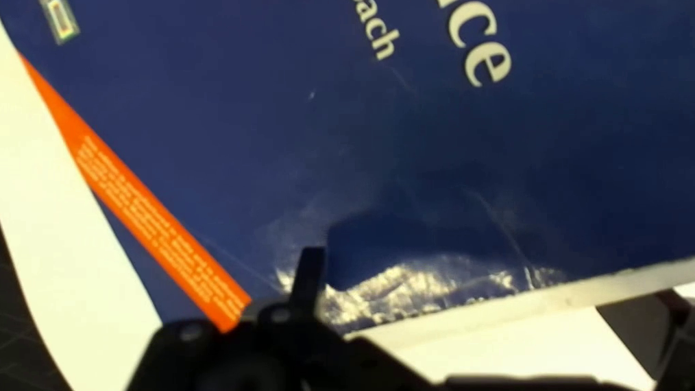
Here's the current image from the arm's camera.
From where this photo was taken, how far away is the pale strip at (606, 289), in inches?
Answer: The camera is separated from the pale strip at (606, 289) by 5.4 inches.
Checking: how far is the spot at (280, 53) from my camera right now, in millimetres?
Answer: From the lens, the spot at (280, 53) is about 159 millimetres away.
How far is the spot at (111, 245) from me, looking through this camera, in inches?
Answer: Measured from the camera, the spot at (111, 245) is 11.0 inches away.
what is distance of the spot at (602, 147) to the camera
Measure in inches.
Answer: The camera is separated from the spot at (602, 147) by 5.1 inches.
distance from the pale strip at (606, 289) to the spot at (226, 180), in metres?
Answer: Between the pale strip at (606, 289) and the spot at (226, 180), the distance is 0.126 metres.
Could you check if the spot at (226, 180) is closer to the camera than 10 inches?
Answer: yes
